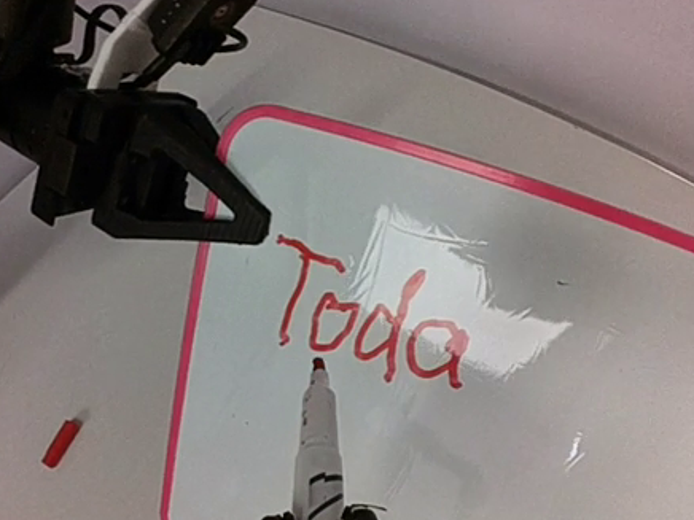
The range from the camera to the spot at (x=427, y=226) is 9 in.
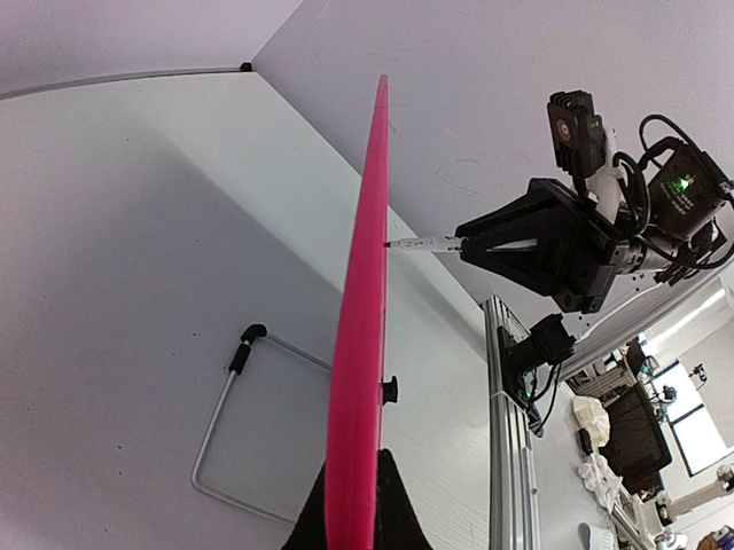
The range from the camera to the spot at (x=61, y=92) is 12 in.
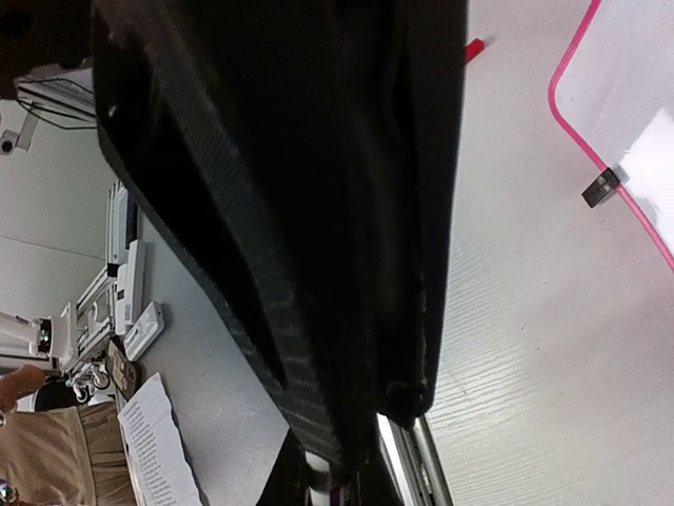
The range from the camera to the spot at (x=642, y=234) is 8 in.
